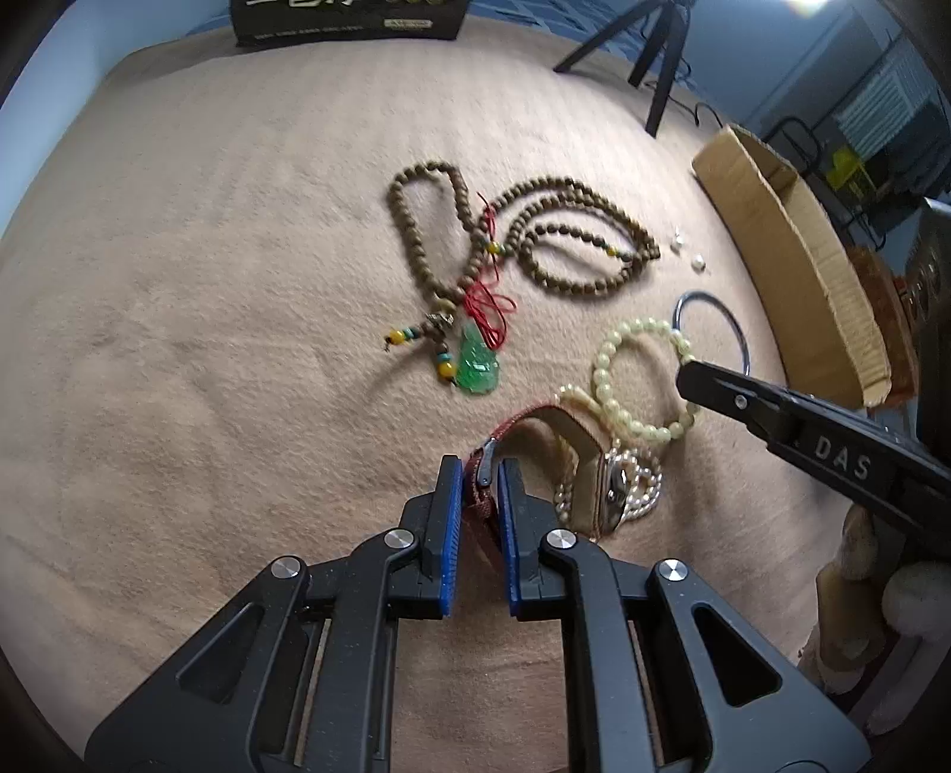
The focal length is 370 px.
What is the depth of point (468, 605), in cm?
11.9
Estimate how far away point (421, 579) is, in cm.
7.0
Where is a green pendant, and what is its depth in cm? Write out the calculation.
Pixel: (476, 374)
Endpoints: (459, 354), (497, 360)
Span in the image = sqrt((497 - 459)^2 + (360 - 354)^2) = 38 px
Real span: about 1.6 cm
Distance = focal length * real span / span in the image = 370 * 1.6 / 38 = 15.6 cm
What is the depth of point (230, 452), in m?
0.116
